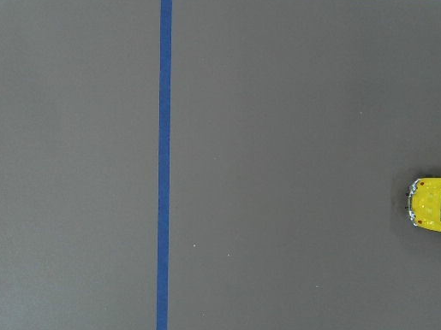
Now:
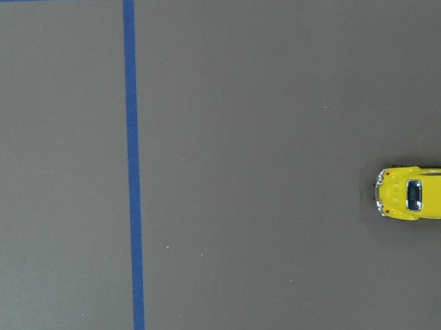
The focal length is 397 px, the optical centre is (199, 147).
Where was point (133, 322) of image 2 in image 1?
[155, 320]
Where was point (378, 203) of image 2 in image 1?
[411, 213]
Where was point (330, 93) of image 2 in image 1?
[367, 99]
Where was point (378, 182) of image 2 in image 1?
[412, 192]
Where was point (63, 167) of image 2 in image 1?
[93, 160]
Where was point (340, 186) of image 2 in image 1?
[371, 193]
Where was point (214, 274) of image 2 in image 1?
[239, 276]
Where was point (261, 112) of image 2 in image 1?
[295, 114]
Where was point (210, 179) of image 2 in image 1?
[240, 179]
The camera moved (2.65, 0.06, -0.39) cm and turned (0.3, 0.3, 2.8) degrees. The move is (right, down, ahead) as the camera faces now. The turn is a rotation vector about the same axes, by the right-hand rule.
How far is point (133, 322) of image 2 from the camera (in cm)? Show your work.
Match in image 1: (155, 320)
Lens distortion: small
Corrected for the turn = (155, 320) rotated by (-0.3, -0.3, -2.8) degrees = (161, 325)
Shift in x = 161 - 133 = 28 px
Pixels from centre = 161 - 199 = -38 px
Depth = (focal length * move right - pixels from centre * move ahead) / shift = (397 * 2.65 - (-38) * (-0.39)) / 28 = (1052.05 - 14.82) / 28 = 1037.23 / 28 = 37.0 cm
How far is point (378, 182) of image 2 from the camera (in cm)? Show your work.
Match in image 1: (412, 192)
Lens distortion: small
Corrected for the turn = (412, 192) rotated by (-0.3, -0.3, -2.8) degrees = (411, 184)
Shift in x = 411 - 378 = 33 px
Pixels from centre = 411 - 199 = 212 px
Depth = (focal length * move right - pixels from centre * move ahead) / shift = (397 * 2.65 - 212 * (-0.39)) / 33 = (1052.05 - (-82.68)) / 33 = 1134.73 / 33 = 34.4 cm
